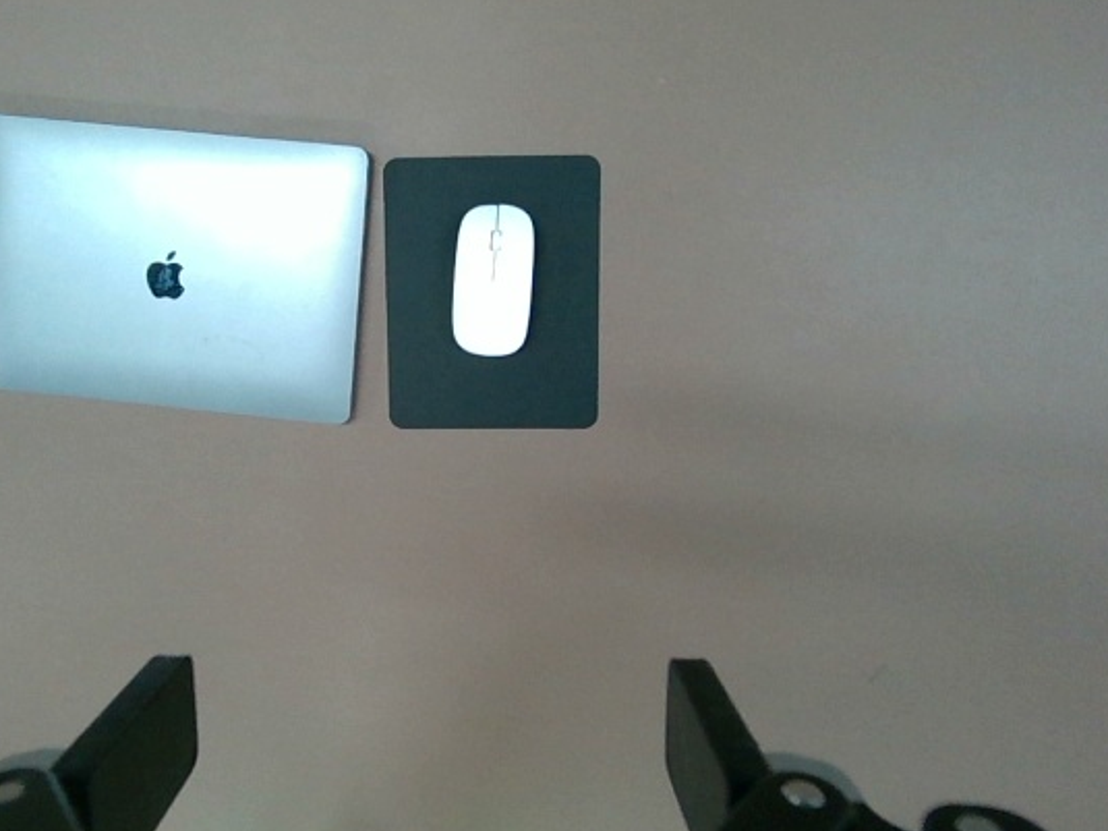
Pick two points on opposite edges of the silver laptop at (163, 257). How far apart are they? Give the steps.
Physical size ≈ 21.1 cm
Opposite edges: (150, 402), (175, 132)
Size in pixels = √((175 - 150)² + (402 - 132)²) = 271 px
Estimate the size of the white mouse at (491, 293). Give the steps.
Physical size ≈ 11.4 cm
Opposite edges: (486, 356), (499, 205)
Size in pixels = √((499 - 486)² + (356 - 205)²) = 152 px
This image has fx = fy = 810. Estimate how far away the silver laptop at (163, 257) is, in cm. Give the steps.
Distance from the camera = focal length × physical size / size in pixels = 810 × 21.1 / 271 = 63.1 cm
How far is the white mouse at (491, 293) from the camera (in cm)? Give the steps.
Distance from the camera = focal length × physical size / size in pixels = 810 × 11.4 / 152 = 60.8 cm
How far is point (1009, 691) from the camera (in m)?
0.659
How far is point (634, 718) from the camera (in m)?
0.674
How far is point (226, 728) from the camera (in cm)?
68.9
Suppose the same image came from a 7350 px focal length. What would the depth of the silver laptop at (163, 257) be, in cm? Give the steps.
Distance from the camera = focal length × physical size / size in pixels = 7350 × 21.1 / 271 = 572.3 cm
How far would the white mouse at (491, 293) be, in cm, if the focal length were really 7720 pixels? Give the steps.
Distance from the camera = focal length × physical size / size in pixels = 7720 × 11.4 / 152 = 579.0 cm
